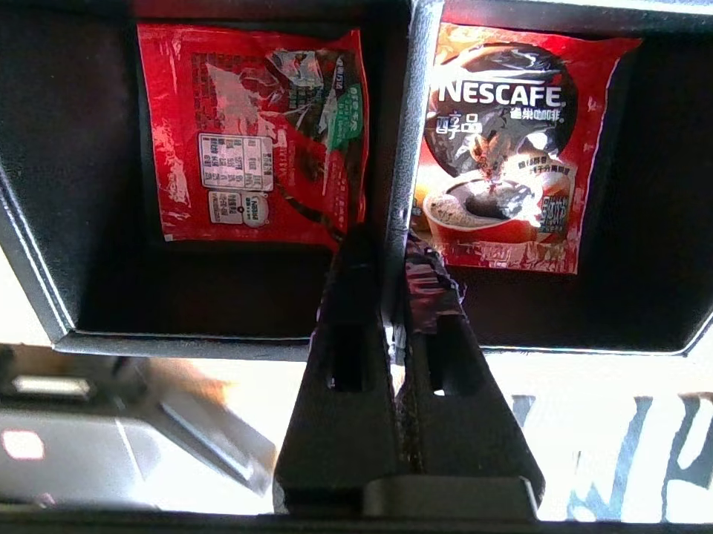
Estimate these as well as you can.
Q: Is the point at (56, 454) or the point at (570, 476) the nearer one?
A: The point at (56, 454)
Q: Could you tell me how far apart the point at (570, 476) and the point at (35, 483) really are?
A: Around 69.0 cm
Q: How far is the point at (78, 381) from where the picture was taken?
A: Around 48.9 cm
Q: Looking at this photo, what's the depth of the point at (35, 475)?
A: Around 44.6 cm
Q: Please report the distance between the lens and the point at (35, 483).
A: Around 44.6 cm
Q: What's the camera depth reading for the point at (136, 478)?
A: Around 44.8 cm
